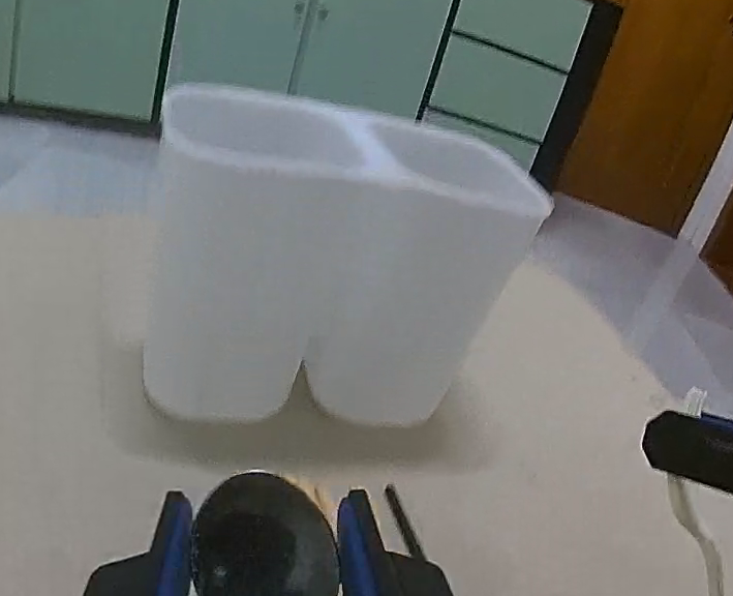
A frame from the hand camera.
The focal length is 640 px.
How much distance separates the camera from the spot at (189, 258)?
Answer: 21.2 centimetres.
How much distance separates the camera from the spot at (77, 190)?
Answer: 140.6 centimetres.
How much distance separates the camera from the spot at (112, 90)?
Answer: 166.9 centimetres.
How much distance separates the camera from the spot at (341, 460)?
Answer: 26.6 centimetres.
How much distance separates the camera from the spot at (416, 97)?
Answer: 172.9 centimetres.
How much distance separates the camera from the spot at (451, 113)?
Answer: 175.6 centimetres.
